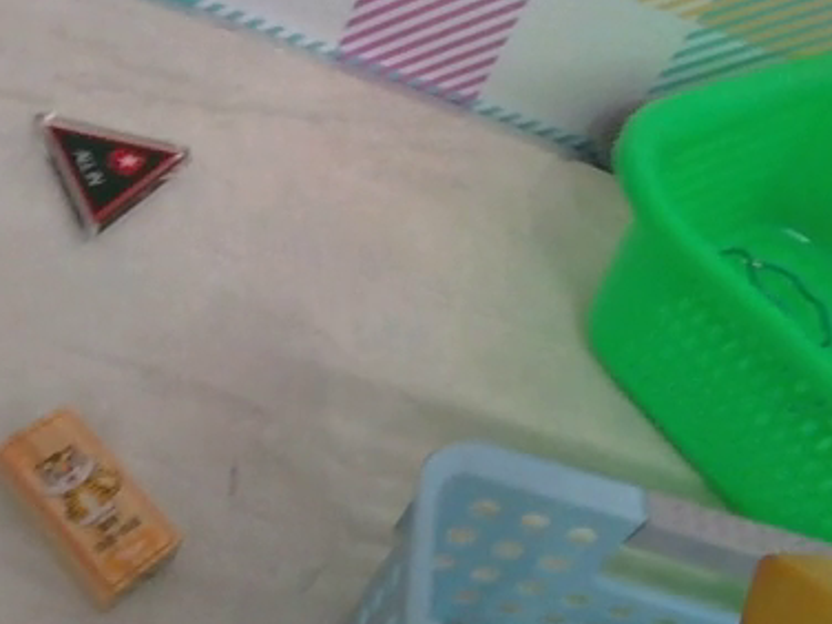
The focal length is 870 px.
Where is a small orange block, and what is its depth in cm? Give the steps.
Position in the image: (85, 505)
Edge pixels: (29, 428), (144, 579)
Size in the image = sqrt((144 - 29)^2 + (579 - 428)^2) = 190 px
Physical size: about 6.0 cm
Depth = focal length * physical size / size in the image = 870 * 6.0 / 190 = 27.5 cm
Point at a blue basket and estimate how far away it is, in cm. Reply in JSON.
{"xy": [487, 567], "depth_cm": 25.4}
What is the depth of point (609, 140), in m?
0.515
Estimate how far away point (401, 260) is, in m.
0.392
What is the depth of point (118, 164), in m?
0.369
